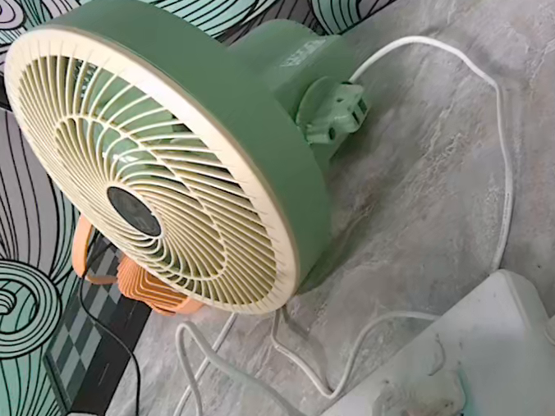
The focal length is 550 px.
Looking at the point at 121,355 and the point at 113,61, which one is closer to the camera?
the point at 113,61

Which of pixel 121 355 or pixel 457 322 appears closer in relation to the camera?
pixel 457 322

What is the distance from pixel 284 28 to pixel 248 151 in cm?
17.5

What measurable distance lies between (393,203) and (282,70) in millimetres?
127

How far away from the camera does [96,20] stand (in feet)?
1.189

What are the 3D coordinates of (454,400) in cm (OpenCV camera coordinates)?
(9.0, 9.3, 27.3)

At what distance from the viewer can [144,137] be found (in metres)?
0.377

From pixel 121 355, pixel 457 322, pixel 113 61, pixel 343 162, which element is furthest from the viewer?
pixel 121 355

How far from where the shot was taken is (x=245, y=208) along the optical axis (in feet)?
1.219

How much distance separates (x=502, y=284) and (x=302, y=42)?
0.274m

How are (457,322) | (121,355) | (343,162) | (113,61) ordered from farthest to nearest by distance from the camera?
(121,355) > (343,162) > (113,61) > (457,322)

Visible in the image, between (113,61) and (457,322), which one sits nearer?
(457,322)

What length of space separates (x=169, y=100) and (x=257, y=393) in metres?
0.240

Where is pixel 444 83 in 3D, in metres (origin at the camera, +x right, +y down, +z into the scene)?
(0.131, -0.092, 0.420)

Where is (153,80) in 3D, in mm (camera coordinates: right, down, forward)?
(-62, -66, 341)

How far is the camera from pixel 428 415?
0.933ft

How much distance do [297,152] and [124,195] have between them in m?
0.126

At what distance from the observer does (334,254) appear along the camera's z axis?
0.455 meters

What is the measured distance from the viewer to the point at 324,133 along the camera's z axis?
0.410 metres

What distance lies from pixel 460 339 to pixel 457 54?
0.212 metres

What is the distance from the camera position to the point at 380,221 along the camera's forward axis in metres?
0.422

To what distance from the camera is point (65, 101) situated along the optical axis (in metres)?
0.399

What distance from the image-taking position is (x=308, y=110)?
1.373 ft
